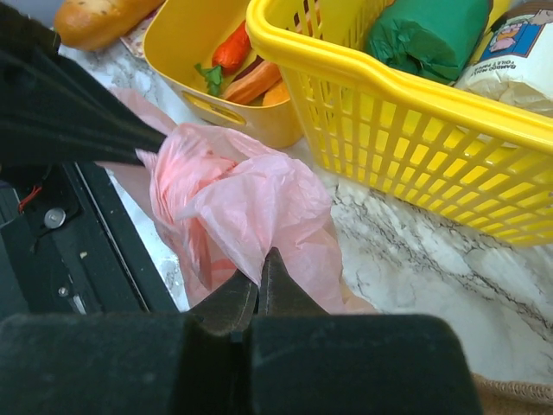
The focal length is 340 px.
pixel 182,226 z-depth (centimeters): 14
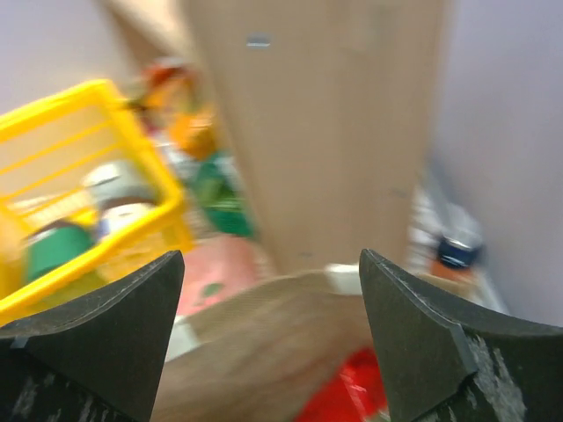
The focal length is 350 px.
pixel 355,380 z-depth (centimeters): 33
